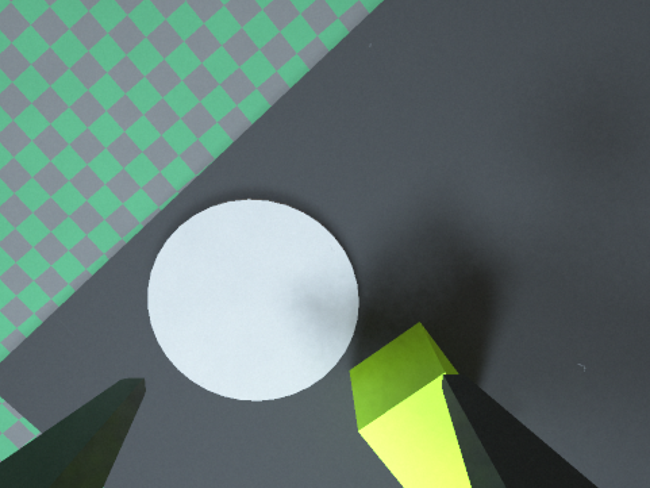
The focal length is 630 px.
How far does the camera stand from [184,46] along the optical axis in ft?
0.884

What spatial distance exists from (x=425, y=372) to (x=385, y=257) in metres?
0.061

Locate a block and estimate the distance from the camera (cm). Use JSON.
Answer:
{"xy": [411, 418], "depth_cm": 24.5}

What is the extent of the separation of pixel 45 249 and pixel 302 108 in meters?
0.133

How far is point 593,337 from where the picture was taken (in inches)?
11.84

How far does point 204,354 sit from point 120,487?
86 mm

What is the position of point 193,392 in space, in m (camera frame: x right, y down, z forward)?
(-0.063, 0.072, 0.302)

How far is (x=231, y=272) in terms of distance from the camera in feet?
0.938

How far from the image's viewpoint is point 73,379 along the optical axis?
0.983 feet

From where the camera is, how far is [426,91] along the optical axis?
275 millimetres

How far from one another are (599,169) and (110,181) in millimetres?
217

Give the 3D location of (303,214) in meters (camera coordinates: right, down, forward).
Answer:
(-0.010, -0.013, 0.281)

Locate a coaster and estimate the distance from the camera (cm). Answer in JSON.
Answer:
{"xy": [253, 299], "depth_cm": 28.9}

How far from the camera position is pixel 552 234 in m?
0.289

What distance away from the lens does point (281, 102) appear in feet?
0.899

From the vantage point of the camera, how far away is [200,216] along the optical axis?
28.0 centimetres
